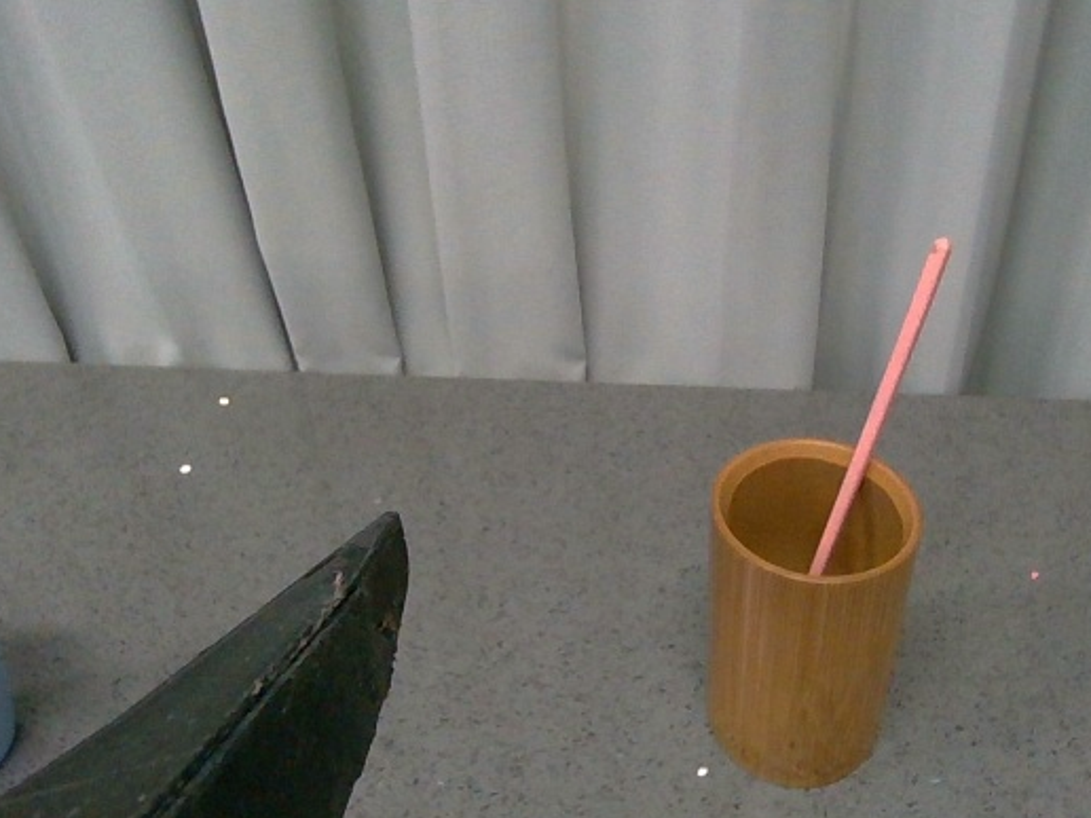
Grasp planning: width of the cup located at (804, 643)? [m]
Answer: 0.073m
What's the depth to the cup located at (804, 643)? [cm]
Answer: 31.3cm
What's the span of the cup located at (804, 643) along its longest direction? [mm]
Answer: 149mm
